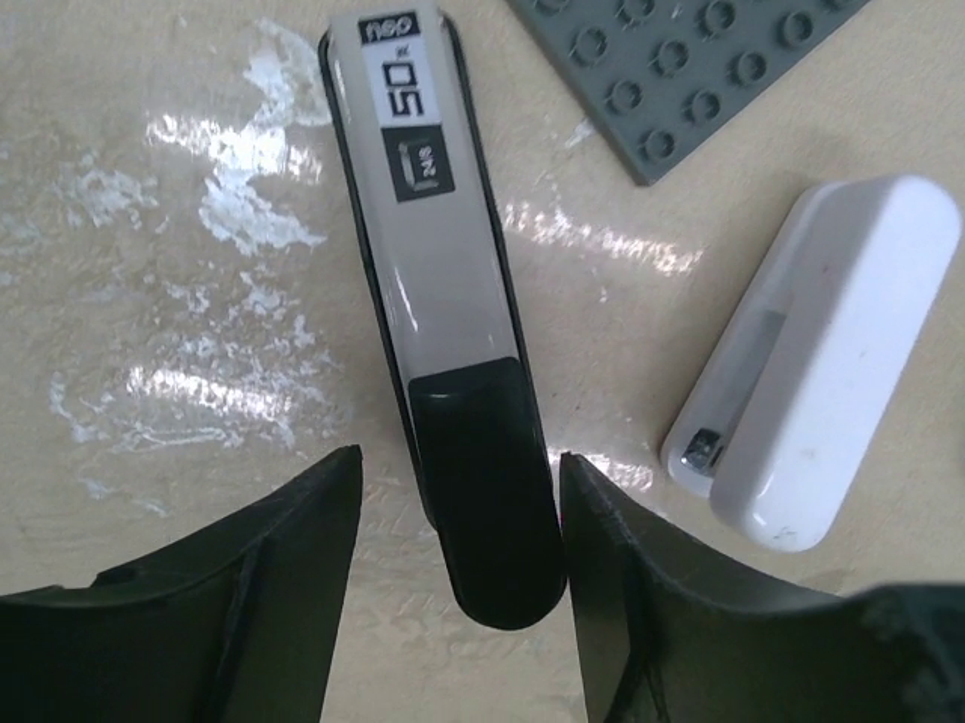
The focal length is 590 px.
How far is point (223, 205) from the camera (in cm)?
16.1
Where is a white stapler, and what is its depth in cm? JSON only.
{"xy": [822, 354], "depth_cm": 14.7}
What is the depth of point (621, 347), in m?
0.186
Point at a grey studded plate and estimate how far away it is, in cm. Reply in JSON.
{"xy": [694, 76], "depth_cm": 16.0}
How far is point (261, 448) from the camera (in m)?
0.179
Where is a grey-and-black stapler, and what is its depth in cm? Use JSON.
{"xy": [430, 286], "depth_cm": 12.5}
